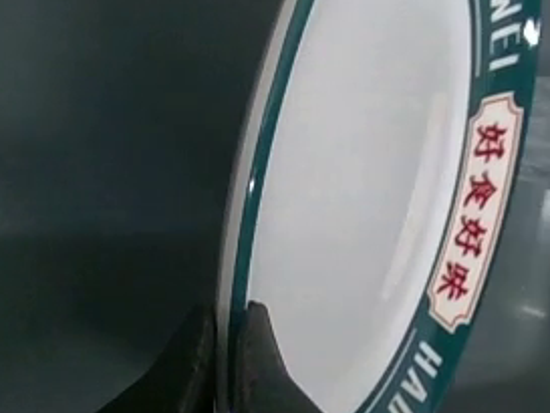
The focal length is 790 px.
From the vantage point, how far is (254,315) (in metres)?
0.135

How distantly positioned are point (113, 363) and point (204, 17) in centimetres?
12.2

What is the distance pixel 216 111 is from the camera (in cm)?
27.7

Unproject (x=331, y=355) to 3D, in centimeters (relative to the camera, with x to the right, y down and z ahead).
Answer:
(1.7, 4.4, 23.3)

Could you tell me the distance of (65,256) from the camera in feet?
0.831

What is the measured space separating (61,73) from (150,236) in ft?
0.207

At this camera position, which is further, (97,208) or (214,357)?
(97,208)

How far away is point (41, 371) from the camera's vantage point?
25.6 centimetres

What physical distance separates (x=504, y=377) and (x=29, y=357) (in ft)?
0.816

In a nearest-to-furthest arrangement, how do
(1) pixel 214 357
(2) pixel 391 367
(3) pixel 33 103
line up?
(1) pixel 214 357
(3) pixel 33 103
(2) pixel 391 367

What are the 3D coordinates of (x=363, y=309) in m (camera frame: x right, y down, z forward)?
(0.028, 0.032, 0.249)

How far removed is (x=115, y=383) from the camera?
10.78 inches

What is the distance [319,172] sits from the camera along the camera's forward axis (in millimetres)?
206

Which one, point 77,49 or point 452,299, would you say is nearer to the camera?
point 77,49

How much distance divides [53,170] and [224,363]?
0.153 metres

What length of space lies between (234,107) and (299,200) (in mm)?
93

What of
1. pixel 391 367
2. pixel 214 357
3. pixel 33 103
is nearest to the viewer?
pixel 214 357

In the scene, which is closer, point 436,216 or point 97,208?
point 97,208

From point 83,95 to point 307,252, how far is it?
0.300ft

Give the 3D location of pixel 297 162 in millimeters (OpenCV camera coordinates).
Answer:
(5, -11, 194)

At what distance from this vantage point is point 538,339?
0.413 meters

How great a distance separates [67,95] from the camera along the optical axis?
244mm

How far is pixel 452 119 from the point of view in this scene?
272 millimetres
